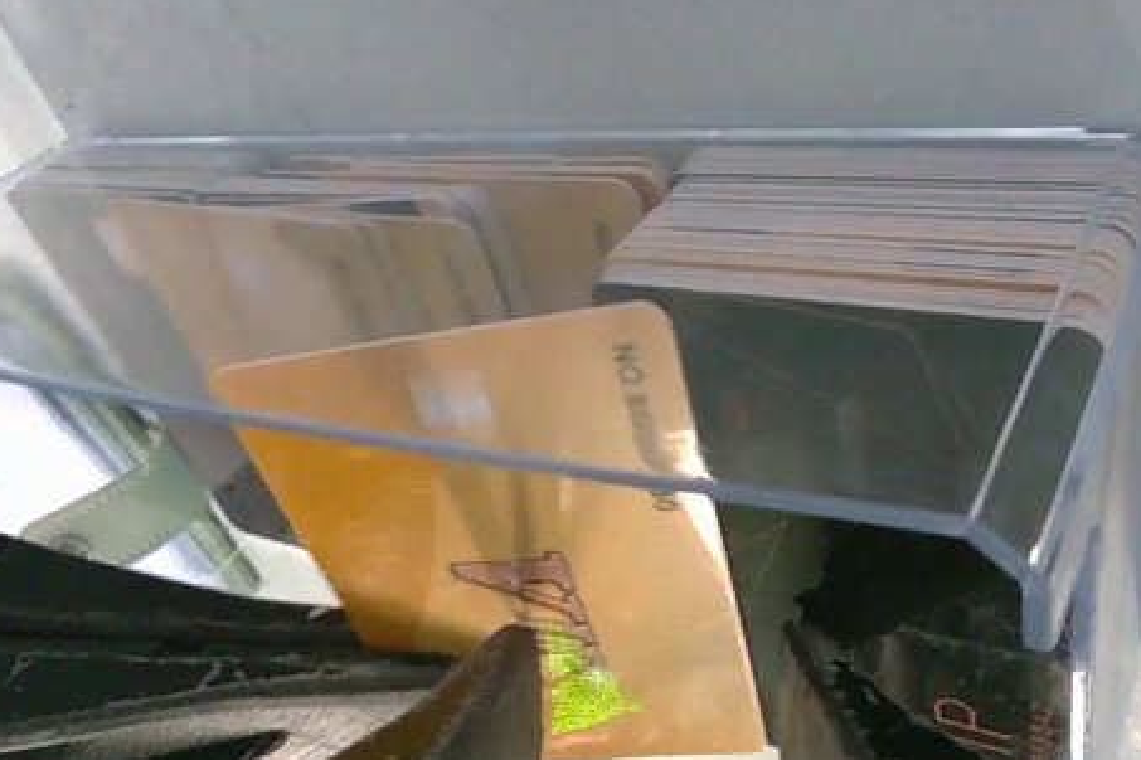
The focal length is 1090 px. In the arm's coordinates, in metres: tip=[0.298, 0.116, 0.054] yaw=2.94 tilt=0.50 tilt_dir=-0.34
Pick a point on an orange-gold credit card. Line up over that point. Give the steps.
Orange-gold credit card: at (462, 547)
Going straight down, the gripper lands at: (657, 640)
Gap right in the image ≈ -0.021 m
Gap up in the image ≈ 0.018 m
Image right, in the arm's axes = (cos(yaw), sin(yaw)) = (cos(2.94), sin(2.94)) = (-0.980, 0.200)
Image up, in the arm's axes = (-sin(yaw), cos(yaw)) = (-0.200, -0.980)
Move = gap right × image right + gap up × image up = -0.021 × (-0.980, 0.200) + 0.018 × (-0.200, -0.980) = (0.017, -0.022) m
New position = tip + move = (0.298, 0.116) + (0.017, -0.022) = (0.315, 0.094) m
Length of the move = √(0.017² + (-0.022)²) = 0.028 m
Already lined up (within 0.02 m)? 0.028 ≥ 0.02, so no
